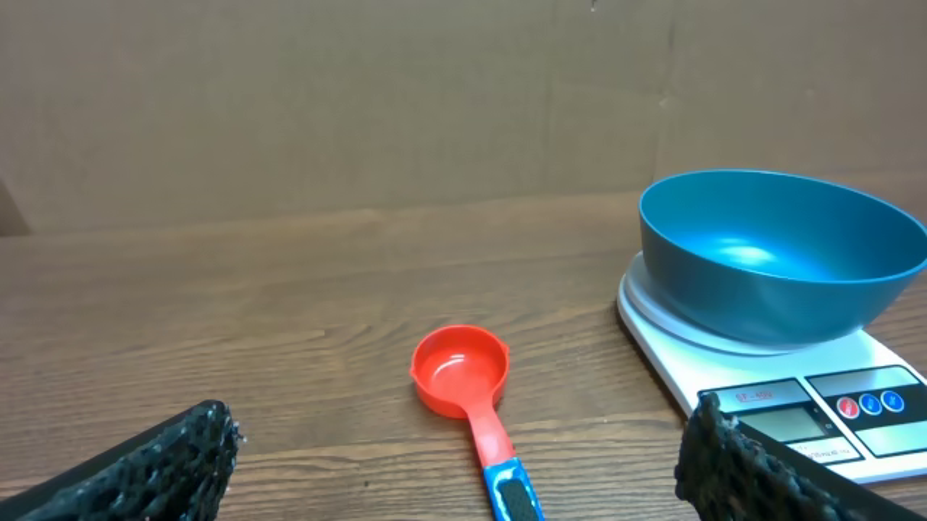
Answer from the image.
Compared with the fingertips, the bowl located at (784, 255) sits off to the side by 0.252m to the right.
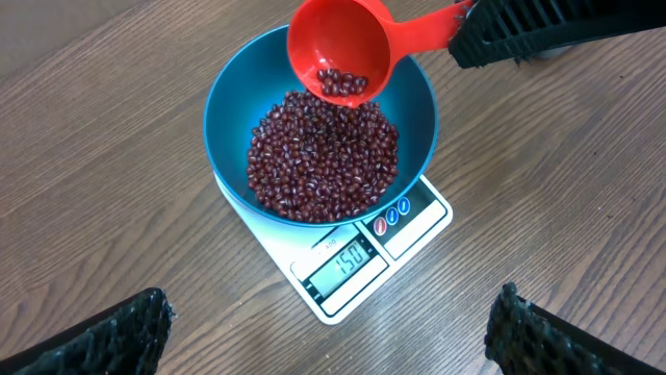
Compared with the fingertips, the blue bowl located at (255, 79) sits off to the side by 0.067m to the left.
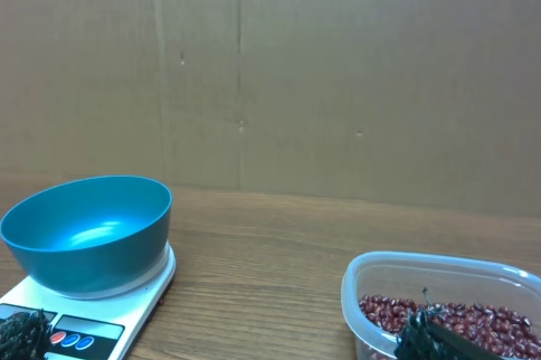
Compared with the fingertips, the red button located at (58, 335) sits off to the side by 0.150m to the left.
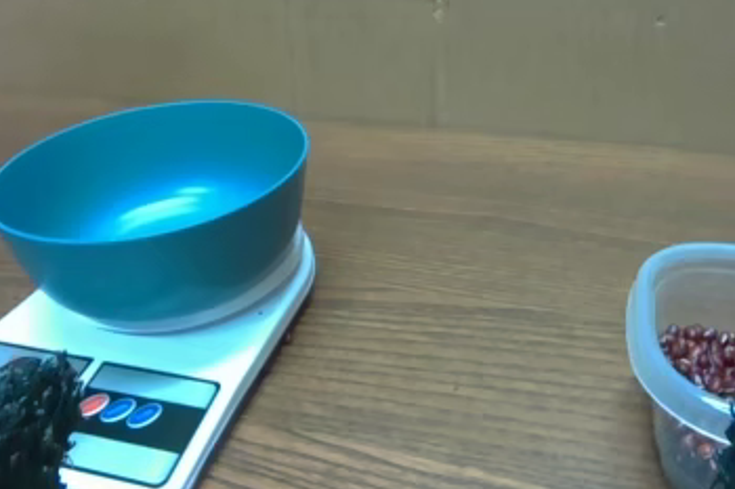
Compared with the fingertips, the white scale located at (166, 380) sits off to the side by 0.120m to the left.
